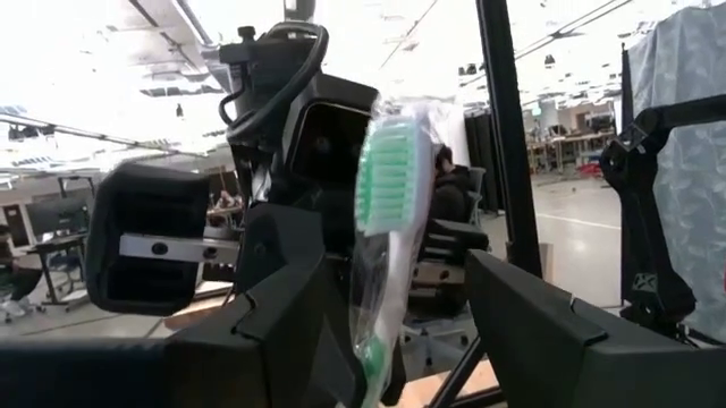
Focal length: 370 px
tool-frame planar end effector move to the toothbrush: left: 0 cm and up: 3 cm
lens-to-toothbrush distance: 8 cm
